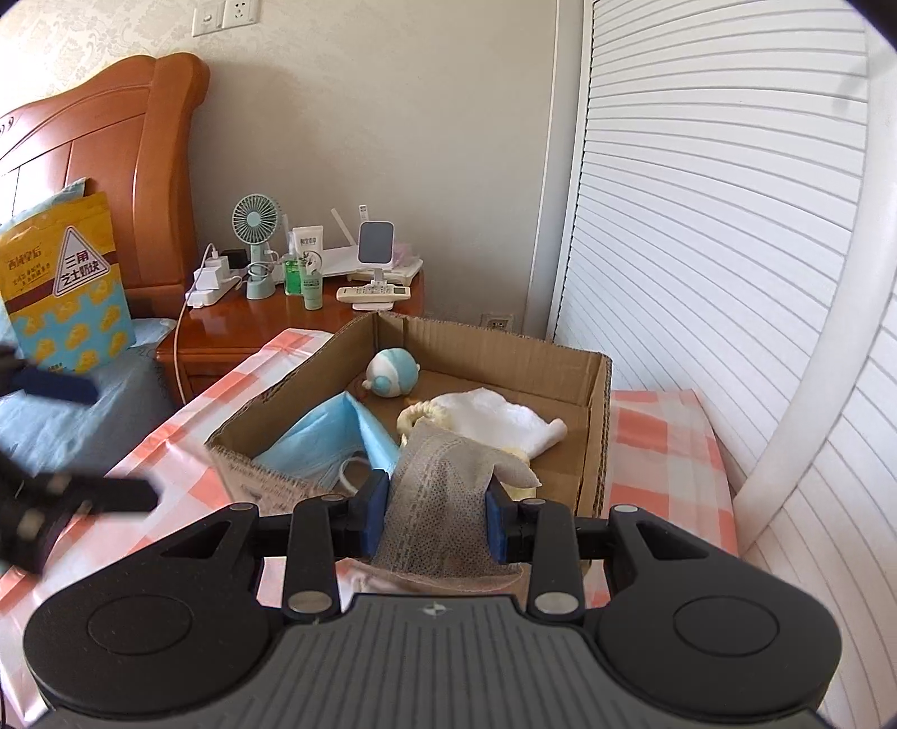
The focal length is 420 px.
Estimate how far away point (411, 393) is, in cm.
40.9
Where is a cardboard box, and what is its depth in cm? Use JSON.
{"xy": [565, 383], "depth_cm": 40.0}
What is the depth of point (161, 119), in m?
0.583
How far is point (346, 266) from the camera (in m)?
0.818
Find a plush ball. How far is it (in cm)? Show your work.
Position in the image: (391, 373)
Edges: (381, 396), (404, 349)
Span in the image = √((404 - 381)² + (396 - 349)²) = 52 px
True span ≈ 4.8 cm
Depth = focal length × true span / span in the image = 420 × 4.8 / 52 = 38.8 cm
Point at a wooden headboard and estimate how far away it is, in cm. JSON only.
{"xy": [138, 163], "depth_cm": 60.4}
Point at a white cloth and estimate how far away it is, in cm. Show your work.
Position in the image: (481, 416)
Edges: (435, 397), (556, 443)
Span in the image = √((556 - 435)² + (443 - 397)²) = 129 px
True span ≈ 11.2 cm
Depth = focal length × true span / span in the image = 420 × 11.2 / 129 = 36.5 cm
